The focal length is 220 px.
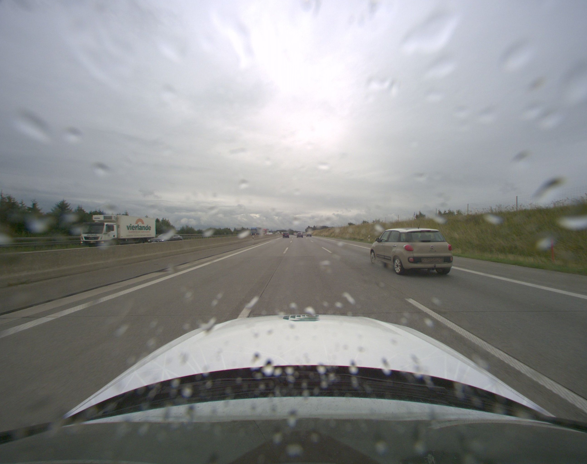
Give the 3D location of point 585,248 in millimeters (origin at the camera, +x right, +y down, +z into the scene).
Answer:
(14001, 795, 10277)

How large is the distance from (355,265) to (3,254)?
11.5 metres

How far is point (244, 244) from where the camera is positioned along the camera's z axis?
2726 centimetres

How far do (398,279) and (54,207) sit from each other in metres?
80.2

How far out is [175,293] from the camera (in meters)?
5.79

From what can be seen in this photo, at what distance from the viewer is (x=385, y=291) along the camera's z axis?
18.1 ft

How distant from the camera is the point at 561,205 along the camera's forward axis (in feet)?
47.2

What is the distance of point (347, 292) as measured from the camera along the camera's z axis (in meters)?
5.42

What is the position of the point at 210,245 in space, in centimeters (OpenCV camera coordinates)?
(-769, 121, 2069)

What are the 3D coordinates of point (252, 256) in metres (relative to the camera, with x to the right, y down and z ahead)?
(-2.63, 1.56, 14.41)

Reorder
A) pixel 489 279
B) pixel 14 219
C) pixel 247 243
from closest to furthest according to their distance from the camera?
pixel 489 279 < pixel 247 243 < pixel 14 219

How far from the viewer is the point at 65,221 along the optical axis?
52.0 meters

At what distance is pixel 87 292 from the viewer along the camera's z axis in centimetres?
606

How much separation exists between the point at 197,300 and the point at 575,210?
836 inches

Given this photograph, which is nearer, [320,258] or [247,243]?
[320,258]

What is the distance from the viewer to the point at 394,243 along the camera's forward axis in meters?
7.97

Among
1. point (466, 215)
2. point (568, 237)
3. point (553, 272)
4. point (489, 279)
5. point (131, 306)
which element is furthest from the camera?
point (466, 215)

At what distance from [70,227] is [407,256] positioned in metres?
71.9

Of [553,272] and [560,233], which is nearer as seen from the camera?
[553,272]

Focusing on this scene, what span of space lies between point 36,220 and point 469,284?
73.2 m

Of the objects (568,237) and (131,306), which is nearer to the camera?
(131,306)

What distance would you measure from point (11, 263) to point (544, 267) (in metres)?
17.7

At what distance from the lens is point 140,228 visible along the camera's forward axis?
26.4 meters
